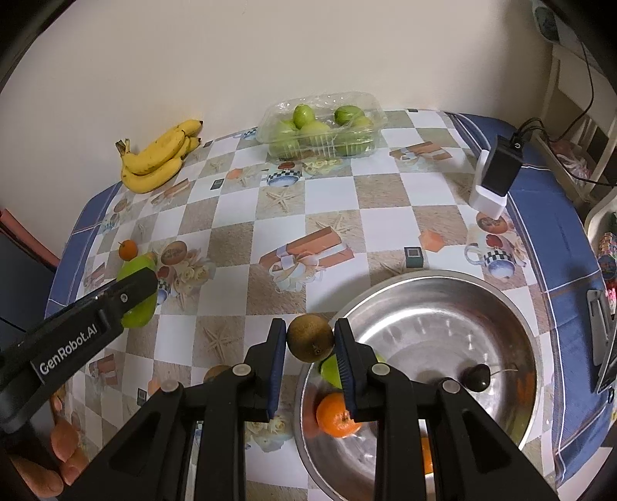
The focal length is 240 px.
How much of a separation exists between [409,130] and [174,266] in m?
0.440

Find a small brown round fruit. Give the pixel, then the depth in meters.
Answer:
(310, 337), 0.117 meters

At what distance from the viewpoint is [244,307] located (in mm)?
251

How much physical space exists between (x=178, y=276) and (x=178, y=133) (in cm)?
30.3

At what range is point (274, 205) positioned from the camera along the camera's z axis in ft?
1.000

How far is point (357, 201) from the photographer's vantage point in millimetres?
284

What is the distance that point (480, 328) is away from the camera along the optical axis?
0.604 feet

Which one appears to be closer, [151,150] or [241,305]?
[241,305]

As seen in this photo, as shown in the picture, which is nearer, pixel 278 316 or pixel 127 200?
pixel 278 316

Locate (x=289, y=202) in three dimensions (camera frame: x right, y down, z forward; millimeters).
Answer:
(-24, -82, 303)

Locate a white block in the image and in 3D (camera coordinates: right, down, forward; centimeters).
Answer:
(489, 203), at (22.9, -7.8, 22.5)

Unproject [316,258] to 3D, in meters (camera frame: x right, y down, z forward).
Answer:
(0.010, -0.007, 0.260)

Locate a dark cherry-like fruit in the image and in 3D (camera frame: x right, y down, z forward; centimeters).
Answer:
(476, 378), at (15.2, 10.2, 15.5)

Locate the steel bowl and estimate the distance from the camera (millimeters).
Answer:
[435,281], 193 millimeters

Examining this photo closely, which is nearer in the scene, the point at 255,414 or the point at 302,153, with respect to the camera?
the point at 255,414

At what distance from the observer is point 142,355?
245mm

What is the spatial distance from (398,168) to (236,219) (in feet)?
0.782

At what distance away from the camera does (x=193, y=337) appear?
0.805 feet

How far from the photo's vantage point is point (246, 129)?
1.410 feet

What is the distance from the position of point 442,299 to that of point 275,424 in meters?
0.201

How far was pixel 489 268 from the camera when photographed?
21.2 centimetres
